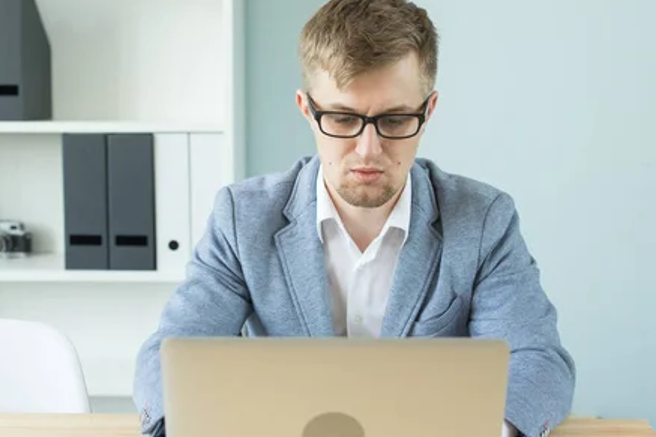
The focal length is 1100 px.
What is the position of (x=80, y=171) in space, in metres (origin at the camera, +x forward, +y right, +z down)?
(2.65, -0.60, -0.11)

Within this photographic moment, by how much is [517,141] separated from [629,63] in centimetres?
35

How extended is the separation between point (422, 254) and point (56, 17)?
1501 mm

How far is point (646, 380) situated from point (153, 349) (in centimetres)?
184

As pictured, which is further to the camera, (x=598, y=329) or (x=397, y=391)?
(x=598, y=329)

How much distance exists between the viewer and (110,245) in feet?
8.84

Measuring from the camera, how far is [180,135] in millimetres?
2662

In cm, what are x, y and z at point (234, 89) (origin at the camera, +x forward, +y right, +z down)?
(268, -23, -31)

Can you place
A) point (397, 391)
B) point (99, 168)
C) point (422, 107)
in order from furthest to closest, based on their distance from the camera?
point (99, 168), point (422, 107), point (397, 391)

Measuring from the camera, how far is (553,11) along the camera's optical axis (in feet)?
9.47

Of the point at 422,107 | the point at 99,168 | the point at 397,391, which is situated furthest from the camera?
the point at 99,168

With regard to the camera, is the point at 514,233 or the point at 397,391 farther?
the point at 514,233

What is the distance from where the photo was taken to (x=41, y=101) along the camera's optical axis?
9.07 feet

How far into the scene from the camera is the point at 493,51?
2.91 m

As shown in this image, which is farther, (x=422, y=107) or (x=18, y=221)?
(x=18, y=221)

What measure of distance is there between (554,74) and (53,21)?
1319 mm

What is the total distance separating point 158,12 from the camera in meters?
2.86

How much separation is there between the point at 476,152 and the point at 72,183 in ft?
3.48

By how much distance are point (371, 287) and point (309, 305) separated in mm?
120

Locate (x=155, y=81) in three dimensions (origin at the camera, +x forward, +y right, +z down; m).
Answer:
(2.89, -0.45, -0.36)

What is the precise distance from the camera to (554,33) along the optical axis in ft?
9.50

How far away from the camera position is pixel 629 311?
299 centimetres

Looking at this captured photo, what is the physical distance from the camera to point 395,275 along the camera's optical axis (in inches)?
69.0
